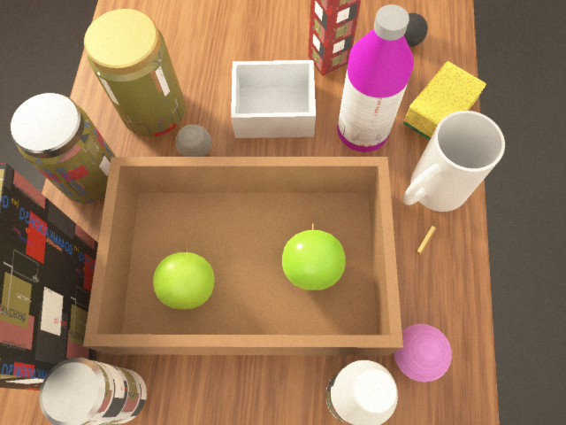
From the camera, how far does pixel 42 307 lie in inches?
16.75

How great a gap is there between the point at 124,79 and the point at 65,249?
0.185m

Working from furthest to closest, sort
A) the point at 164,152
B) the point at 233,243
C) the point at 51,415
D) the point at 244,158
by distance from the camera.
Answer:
the point at 164,152 → the point at 233,243 → the point at 244,158 → the point at 51,415

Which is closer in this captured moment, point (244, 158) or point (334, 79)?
point (244, 158)

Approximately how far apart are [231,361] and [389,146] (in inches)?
12.67

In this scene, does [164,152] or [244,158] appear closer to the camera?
[244,158]

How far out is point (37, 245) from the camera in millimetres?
427

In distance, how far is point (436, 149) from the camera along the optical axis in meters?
0.507

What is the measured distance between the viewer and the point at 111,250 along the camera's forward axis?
514mm

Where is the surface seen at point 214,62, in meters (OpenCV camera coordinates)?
(-0.093, -0.204, 0.679)

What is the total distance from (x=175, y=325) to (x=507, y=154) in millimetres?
1345

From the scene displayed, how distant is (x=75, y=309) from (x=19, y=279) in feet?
0.363

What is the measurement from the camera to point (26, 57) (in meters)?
1.727

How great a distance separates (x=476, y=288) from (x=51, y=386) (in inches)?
17.20

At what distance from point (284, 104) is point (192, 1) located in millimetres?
222

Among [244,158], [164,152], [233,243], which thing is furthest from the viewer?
[164,152]

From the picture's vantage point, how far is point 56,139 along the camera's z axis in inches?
19.29

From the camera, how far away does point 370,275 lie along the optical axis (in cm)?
56.4

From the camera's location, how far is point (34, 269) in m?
0.417

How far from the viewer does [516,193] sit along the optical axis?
59.75 inches

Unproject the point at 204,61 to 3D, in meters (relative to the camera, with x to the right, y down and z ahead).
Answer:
(-0.107, -0.205, 0.680)

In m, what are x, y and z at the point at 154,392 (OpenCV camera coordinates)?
(-0.135, 0.189, 0.524)
